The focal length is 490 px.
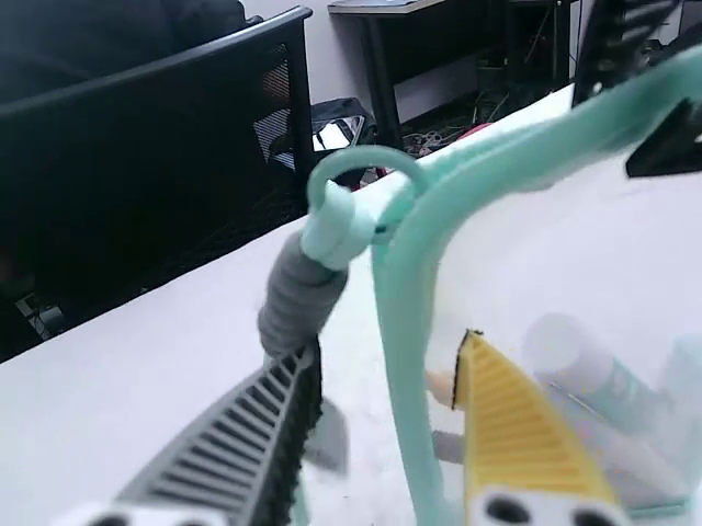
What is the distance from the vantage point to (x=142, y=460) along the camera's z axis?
12.16 inches

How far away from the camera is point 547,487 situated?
3.06 inches

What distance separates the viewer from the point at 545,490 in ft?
0.253

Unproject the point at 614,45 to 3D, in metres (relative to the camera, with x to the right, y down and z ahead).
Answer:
(0.047, -0.040, 0.089)

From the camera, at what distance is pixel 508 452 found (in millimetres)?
86

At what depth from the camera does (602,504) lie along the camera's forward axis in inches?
2.97

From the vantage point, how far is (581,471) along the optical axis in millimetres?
80

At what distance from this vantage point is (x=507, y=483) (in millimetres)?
78

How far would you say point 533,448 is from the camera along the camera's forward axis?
85 millimetres

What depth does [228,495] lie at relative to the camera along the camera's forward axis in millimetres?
85

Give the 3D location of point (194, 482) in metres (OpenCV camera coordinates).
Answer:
(-0.027, 0.038, 0.087)

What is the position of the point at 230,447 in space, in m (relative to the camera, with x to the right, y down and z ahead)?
(-0.023, 0.035, 0.095)
